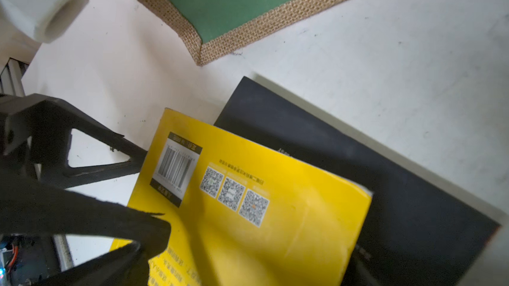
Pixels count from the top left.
The hand-frame displacement from the fingertips to the dark book @ x=425, y=235 is 84 mm right, 14 mm up and 4 mm forward.
